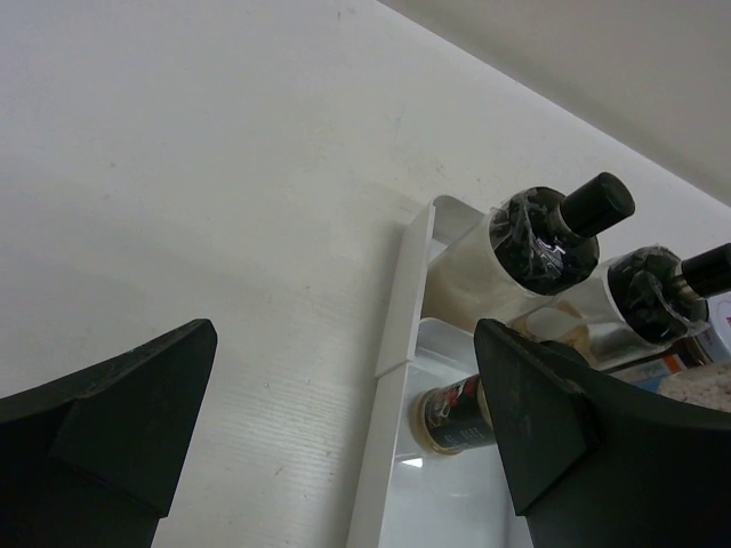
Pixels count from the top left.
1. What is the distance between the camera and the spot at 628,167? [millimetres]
551 mm
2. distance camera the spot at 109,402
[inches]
3.5 in
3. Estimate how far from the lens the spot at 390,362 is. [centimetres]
26.2 cm
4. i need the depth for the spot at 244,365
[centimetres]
24.8 cm
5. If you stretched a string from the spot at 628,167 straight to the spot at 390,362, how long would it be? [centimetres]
47.1 cm
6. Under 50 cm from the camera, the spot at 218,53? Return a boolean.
true
